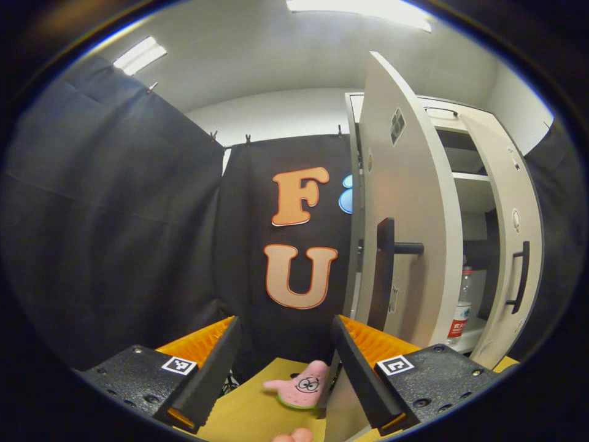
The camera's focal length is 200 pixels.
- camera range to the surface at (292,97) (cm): 121.5
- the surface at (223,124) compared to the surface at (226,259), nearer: surface at (226,259)
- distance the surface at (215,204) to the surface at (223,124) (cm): 86.6
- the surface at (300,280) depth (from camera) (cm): 79.0
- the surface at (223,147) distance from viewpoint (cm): 106.2
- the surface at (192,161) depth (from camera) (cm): 79.3
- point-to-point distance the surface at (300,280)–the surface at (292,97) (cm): 141.1
